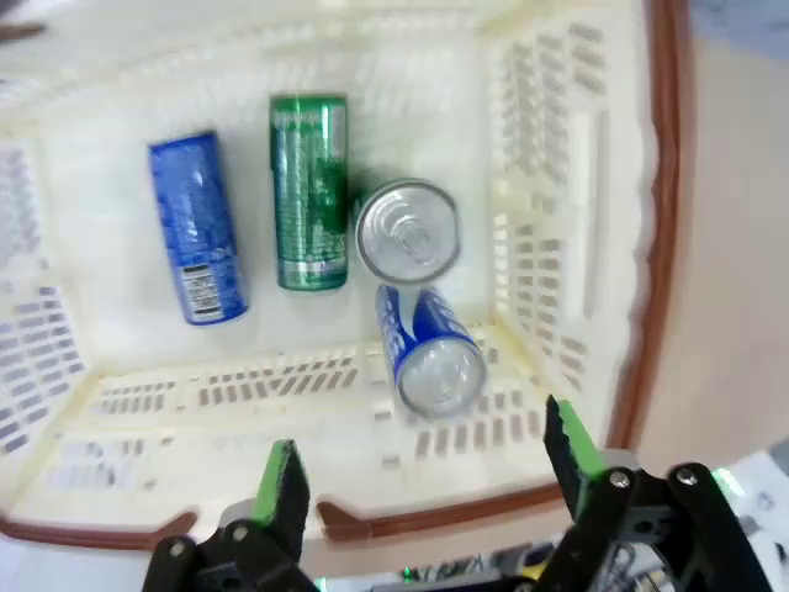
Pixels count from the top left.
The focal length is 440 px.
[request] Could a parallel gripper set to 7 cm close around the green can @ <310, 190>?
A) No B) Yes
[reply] B) Yes
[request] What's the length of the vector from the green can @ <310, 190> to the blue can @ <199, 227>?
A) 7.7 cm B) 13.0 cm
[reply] A) 7.7 cm
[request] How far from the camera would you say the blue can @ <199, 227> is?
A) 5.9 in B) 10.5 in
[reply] B) 10.5 in
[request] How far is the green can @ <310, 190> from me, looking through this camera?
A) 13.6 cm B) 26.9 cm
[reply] B) 26.9 cm
